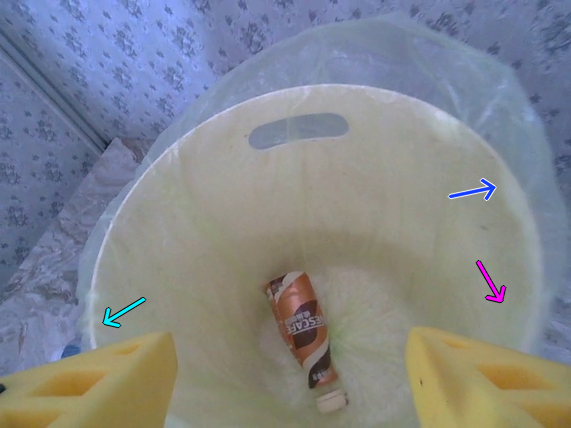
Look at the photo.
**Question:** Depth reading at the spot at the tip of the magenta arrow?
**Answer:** Looks like 18.5 centimetres.

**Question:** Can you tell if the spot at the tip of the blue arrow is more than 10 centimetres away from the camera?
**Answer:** yes

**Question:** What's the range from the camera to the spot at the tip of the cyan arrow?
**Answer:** That's 20.8 centimetres.

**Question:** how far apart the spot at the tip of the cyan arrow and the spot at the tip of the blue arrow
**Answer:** It comes to 24.5 centimetres.

